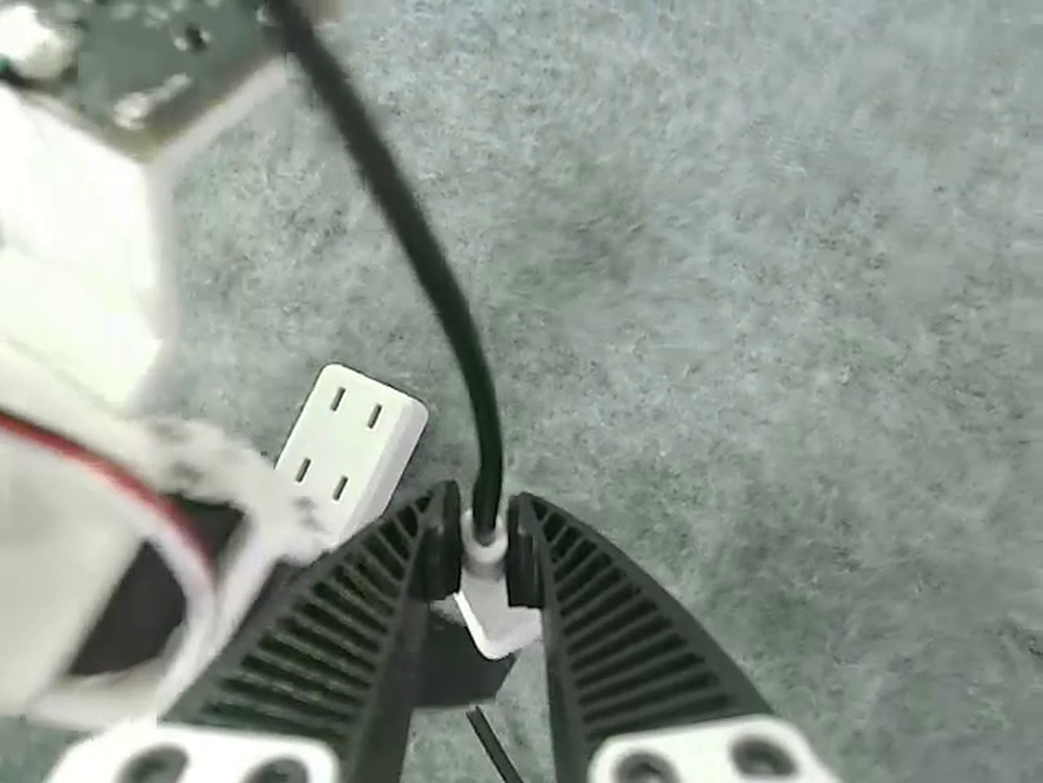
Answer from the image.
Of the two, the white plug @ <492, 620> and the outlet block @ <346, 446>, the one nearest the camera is the white plug.
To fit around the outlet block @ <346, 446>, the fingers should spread 3.5 cm.
